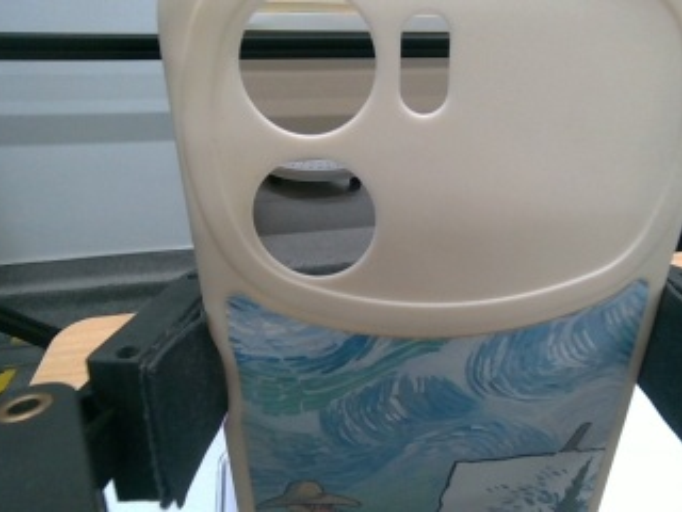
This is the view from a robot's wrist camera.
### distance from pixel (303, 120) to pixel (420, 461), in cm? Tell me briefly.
approx 128.9 cm

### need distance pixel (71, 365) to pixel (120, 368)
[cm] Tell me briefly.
Just about 35.2 cm.

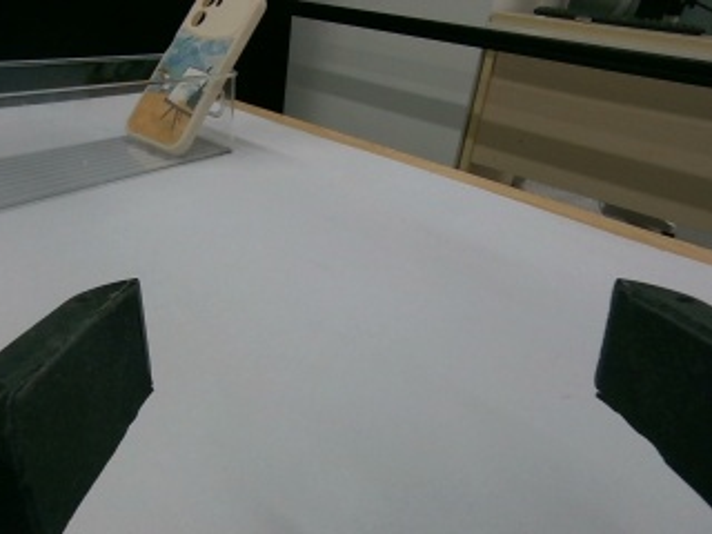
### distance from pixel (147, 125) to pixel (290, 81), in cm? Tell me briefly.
approx 146.0 cm

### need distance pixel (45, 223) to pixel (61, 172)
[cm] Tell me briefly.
Just about 6.3 cm.

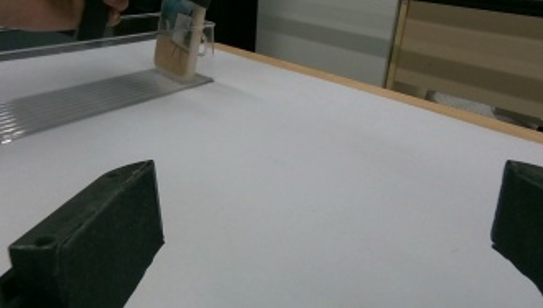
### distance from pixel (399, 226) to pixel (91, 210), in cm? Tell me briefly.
approx 20.9 cm

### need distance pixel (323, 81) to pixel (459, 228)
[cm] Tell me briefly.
Just about 31.0 cm.

